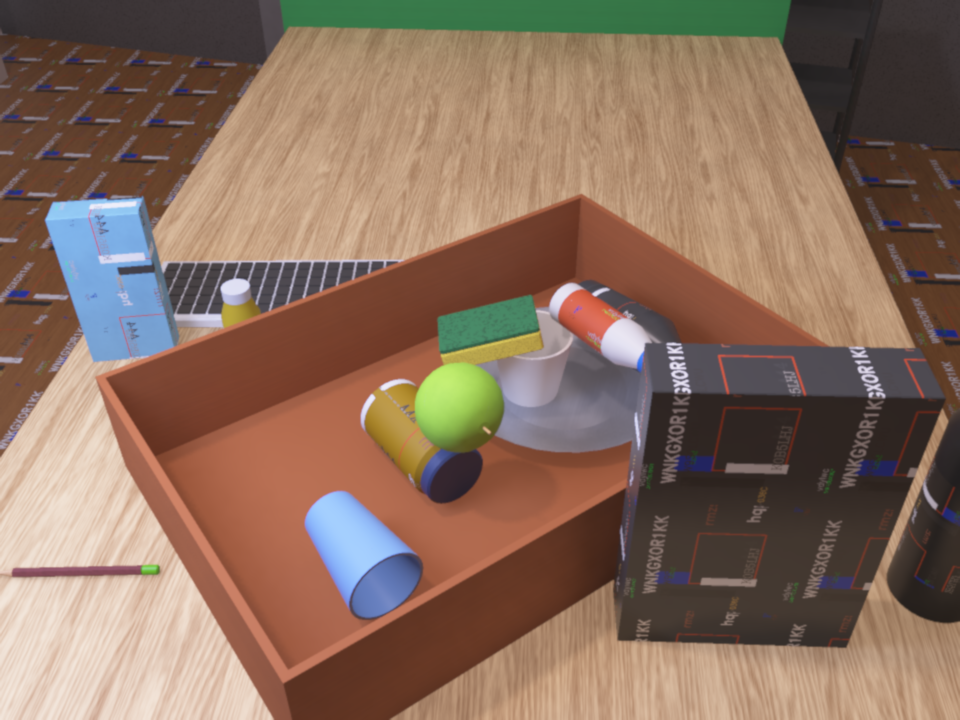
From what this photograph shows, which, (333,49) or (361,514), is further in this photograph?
(333,49)

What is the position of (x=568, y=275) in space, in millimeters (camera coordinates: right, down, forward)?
(114, -109, 1223)

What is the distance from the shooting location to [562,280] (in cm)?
122.1

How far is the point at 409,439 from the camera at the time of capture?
910mm

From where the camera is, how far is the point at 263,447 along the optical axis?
3.253 feet

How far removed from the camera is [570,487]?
0.94 metres

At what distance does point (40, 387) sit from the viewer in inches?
82.48

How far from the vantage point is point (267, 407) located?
103.8 centimetres

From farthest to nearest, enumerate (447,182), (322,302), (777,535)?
(447,182) > (322,302) > (777,535)

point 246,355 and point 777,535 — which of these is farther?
point 246,355

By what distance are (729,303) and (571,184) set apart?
485 mm

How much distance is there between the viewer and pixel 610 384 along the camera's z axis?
41.74 inches

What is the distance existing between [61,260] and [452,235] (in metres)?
0.51

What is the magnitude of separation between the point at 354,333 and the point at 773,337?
0.45 meters

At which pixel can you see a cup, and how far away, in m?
(537, 373), 0.990 m

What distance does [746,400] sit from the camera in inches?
24.97

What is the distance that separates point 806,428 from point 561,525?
0.685 ft

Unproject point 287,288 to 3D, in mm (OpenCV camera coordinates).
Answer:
(-242, -90, 1194)

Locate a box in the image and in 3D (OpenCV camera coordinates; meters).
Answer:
(114, 276), at (-0.400, -0.091, 1.041)
